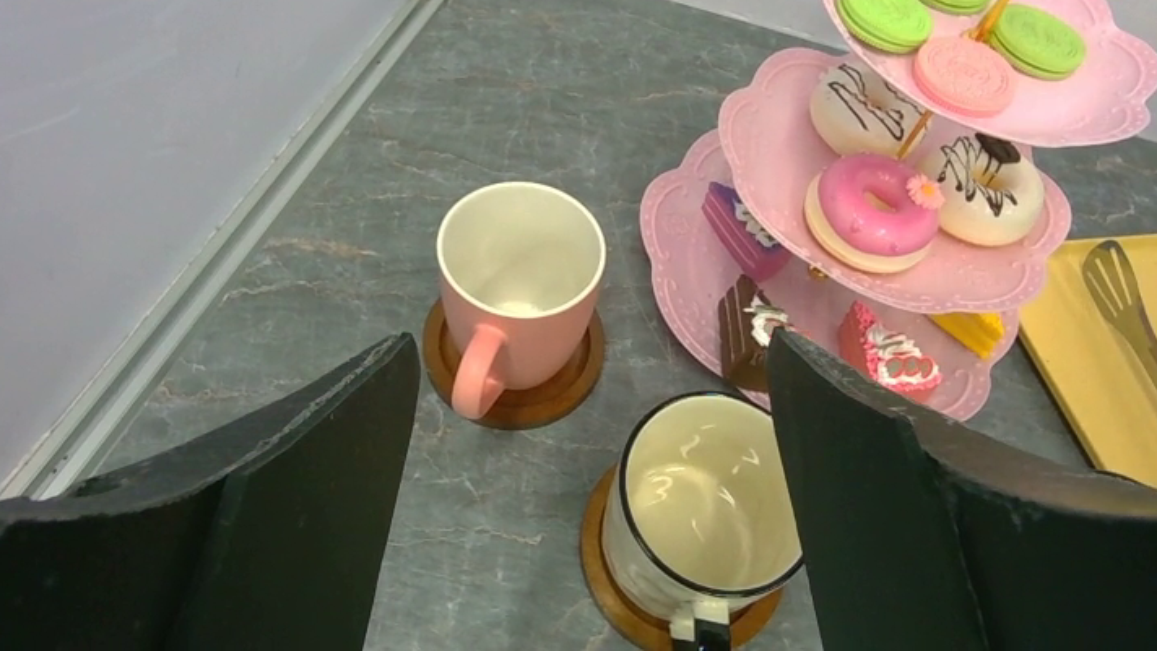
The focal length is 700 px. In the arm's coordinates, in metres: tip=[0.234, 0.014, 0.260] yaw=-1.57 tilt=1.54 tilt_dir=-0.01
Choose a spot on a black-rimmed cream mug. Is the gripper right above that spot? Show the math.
Black-rimmed cream mug: at (697, 533)
Where the gripper would land: (529, 610)
Offset right in the picture ≈ 0.087 m
Offset up in the picture ≈ 0.038 m
Picture right, in the arm's axes = (cos(yaw), sin(yaw)) = (cos(-1.57), sin(-1.57)) = (0.001, -1.000)
Picture up, in the arm's axes = (-sin(yaw), cos(yaw)) = (1.000, 0.001)
Move = offset right × picture right + offset up × picture up = 0.087 × (0.001, -1.000) + 0.038 × (1.000, 0.001) = (0.038, -0.087) m
Goal = tip + move = (0.234, 0.014) + (0.038, -0.087) = (0.272, -0.073) m
Length of the move = √(0.038² + (-0.087)²) = 0.095 m
Lined up (within 0.02 m)? 0.095 ≥ 0.02, so no
